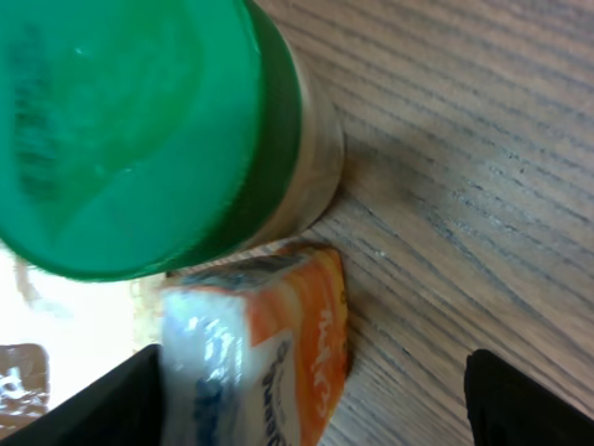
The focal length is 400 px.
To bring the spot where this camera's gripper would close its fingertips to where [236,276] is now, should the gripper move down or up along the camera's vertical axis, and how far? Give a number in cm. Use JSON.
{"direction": "up", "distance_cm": 2.2}

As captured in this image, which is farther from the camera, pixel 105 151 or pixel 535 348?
pixel 535 348

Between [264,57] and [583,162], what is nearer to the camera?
[264,57]

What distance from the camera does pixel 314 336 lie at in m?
0.11

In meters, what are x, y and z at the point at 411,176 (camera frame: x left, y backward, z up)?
(-0.041, -0.141, 0.017)

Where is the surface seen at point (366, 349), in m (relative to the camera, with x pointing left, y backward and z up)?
(-0.026, -0.148, -0.047)

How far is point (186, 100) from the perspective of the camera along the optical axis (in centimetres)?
6.9

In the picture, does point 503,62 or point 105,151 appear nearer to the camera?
point 105,151

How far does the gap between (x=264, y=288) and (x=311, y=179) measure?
0.03 metres

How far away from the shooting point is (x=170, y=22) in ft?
0.23

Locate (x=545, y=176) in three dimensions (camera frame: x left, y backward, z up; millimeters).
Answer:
(-84, -129, 16)

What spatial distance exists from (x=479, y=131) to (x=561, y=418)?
0.10 m

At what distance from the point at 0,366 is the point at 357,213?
0.14 meters

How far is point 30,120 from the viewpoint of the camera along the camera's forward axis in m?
0.08

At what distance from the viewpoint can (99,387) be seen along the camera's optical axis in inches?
2.94

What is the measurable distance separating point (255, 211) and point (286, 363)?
1.53 inches

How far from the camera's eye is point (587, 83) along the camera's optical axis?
12.5 centimetres

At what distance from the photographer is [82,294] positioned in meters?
0.15

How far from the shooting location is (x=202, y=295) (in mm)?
81

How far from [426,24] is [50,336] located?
7.02 inches

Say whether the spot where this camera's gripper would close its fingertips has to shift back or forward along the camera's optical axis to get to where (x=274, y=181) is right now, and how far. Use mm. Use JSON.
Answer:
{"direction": "back", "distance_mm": 18}

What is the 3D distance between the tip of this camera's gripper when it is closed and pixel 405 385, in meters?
0.07

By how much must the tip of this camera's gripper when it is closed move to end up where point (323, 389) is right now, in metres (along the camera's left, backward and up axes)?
(-0.001, -0.023, -0.015)

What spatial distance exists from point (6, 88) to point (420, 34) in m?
0.12

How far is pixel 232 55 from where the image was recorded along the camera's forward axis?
0.07 m
